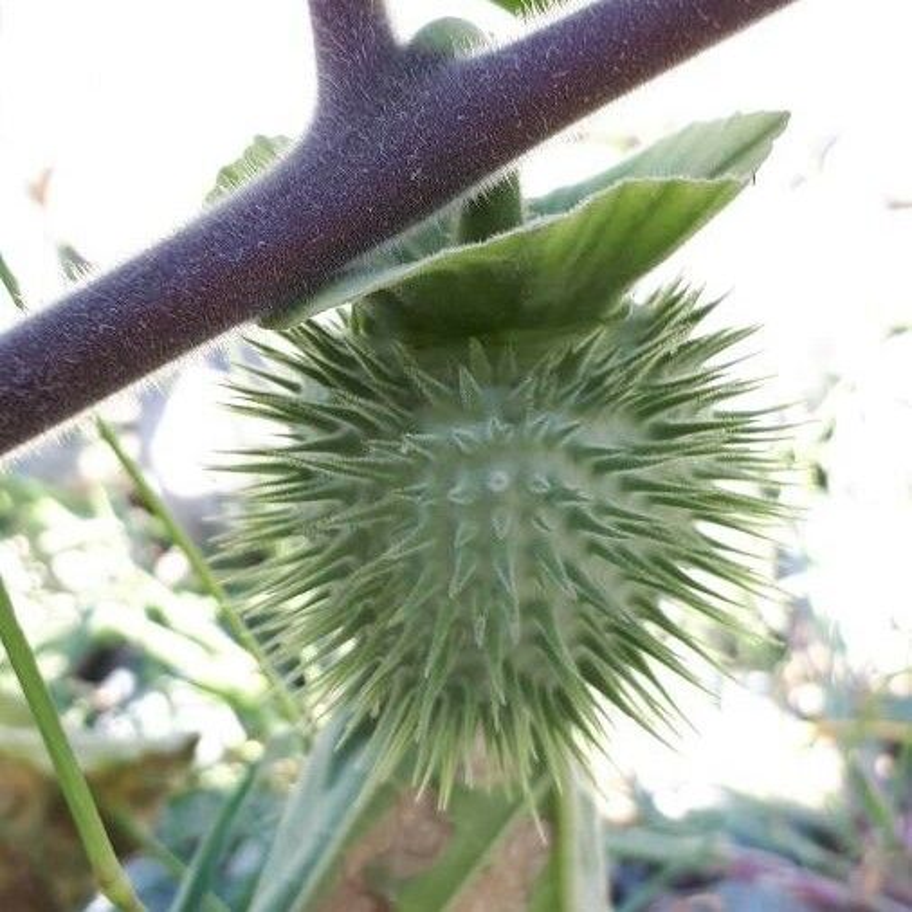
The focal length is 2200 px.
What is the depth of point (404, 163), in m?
0.157
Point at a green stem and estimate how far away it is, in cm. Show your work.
Position in the image: (197, 566)
Endpoints: (100, 419), (298, 718)
Span in pixels = sqrt((298 - 100)^2 + (718 - 419)^2) = 359 px
Physical span ≈ 3.6 cm
Depth = focal length * physical span / span in pixels = 2200 * 3.6 / 359 = 22.1 cm
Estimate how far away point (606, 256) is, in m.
0.164
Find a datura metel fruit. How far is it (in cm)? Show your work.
Position in the image: (509, 478)
Endpoints: (363, 721), (725, 121)
Span in pixels = sqrt((725 - 363)^2 + (721 - 121)^2) = 701 px
Physical span ≈ 5.7 cm
Depth = focal length * physical span / span in pixels = 2200 * 5.7 / 701 = 17.9 cm
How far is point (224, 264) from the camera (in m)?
0.154
